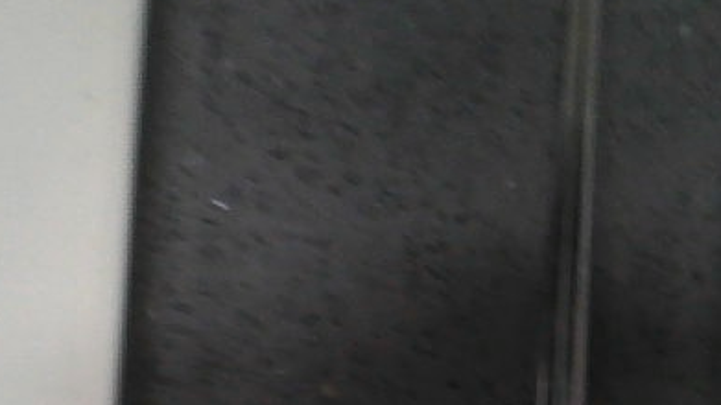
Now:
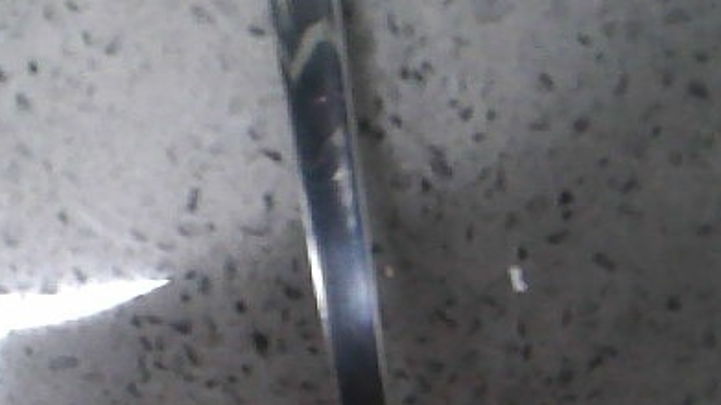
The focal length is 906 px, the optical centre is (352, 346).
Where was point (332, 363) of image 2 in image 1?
out of view
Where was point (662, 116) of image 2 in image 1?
out of view
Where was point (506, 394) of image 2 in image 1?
out of view
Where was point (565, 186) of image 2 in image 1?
out of view
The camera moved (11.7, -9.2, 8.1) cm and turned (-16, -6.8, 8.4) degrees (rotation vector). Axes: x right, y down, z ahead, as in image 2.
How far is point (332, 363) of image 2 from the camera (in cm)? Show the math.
Match in image 1: out of view, so can't triangulate
Depth: about 12.3 cm
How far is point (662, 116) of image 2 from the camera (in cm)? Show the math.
Match in image 1: out of view, so can't triangulate
Depth: about 11.4 cm
